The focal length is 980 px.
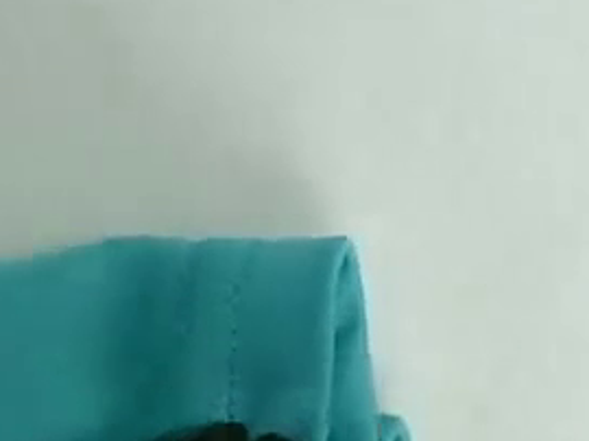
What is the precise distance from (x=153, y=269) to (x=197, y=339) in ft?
0.04

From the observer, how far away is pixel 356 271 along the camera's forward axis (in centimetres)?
13.2

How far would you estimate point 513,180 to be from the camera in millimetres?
142

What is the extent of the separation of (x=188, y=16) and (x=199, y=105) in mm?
13

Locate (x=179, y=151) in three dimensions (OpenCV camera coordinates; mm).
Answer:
(-17, -10, 145)

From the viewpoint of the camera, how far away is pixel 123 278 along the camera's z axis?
0.13 meters

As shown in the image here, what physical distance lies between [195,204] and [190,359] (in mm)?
25

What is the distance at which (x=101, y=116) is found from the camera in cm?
14.5

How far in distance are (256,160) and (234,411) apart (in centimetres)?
3.7

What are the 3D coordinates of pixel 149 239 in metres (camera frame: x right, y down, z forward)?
(-0.020, 0.003, 0.136)

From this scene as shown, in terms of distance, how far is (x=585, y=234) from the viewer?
14.1cm

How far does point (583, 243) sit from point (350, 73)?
0.136ft

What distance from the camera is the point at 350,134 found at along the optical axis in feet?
0.47

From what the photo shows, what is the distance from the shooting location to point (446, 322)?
0.14m

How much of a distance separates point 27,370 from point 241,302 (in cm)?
3.1

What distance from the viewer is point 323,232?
0.469ft

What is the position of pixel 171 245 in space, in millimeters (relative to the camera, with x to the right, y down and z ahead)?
(-17, 3, 134)

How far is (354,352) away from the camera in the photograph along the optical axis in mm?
133
